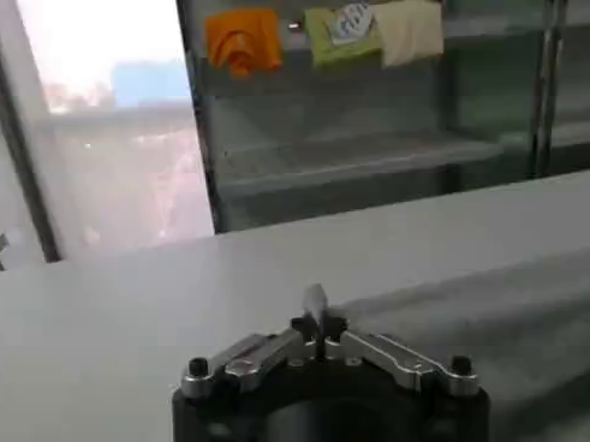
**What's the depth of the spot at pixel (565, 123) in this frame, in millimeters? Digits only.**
1497

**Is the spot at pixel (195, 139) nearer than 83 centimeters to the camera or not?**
No.

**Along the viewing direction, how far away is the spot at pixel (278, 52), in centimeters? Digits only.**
101.1

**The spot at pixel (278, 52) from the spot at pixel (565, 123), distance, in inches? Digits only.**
46.2

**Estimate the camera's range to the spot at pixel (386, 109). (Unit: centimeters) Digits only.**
151.6

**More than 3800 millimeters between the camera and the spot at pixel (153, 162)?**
No.

